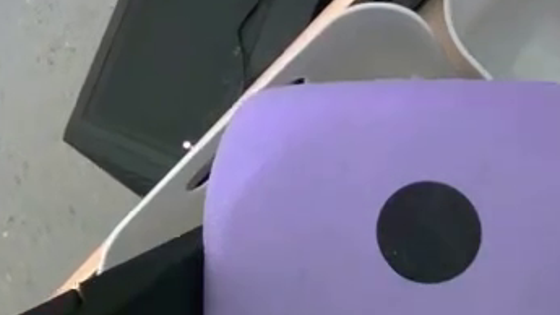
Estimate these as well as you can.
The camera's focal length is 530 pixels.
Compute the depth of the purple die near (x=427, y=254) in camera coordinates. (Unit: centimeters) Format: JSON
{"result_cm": 8.4}
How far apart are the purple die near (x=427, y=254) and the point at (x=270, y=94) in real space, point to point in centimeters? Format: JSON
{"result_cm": 4.1}
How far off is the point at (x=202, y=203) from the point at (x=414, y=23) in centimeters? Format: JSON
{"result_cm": 9.4}
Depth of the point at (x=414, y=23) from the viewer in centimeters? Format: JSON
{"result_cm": 15.7}
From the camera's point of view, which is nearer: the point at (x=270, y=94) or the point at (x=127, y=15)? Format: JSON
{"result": "point at (x=270, y=94)"}
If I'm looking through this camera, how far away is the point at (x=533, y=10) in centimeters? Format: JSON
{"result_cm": 21.5}
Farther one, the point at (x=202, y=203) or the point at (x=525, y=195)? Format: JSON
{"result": "point at (x=202, y=203)"}
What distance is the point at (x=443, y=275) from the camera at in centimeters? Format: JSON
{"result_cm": 8.3}
